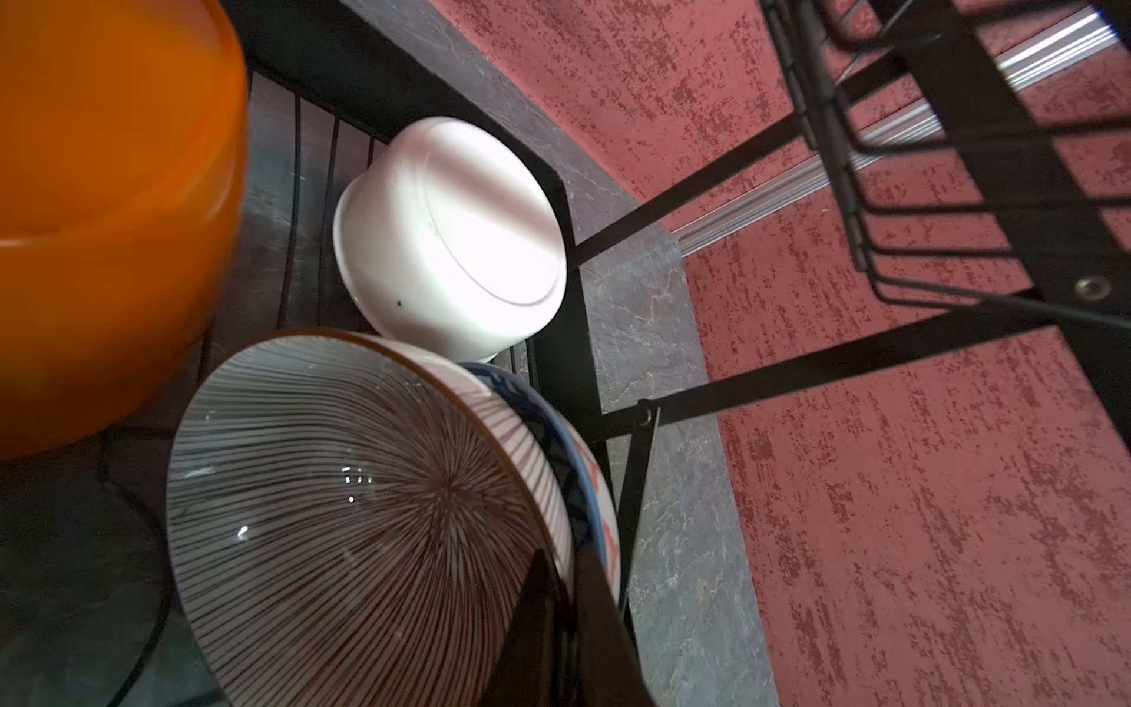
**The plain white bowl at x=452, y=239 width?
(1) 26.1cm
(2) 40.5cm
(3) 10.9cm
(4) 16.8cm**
(3)

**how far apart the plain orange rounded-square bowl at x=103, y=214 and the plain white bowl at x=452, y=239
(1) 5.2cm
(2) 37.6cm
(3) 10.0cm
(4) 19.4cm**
(3)

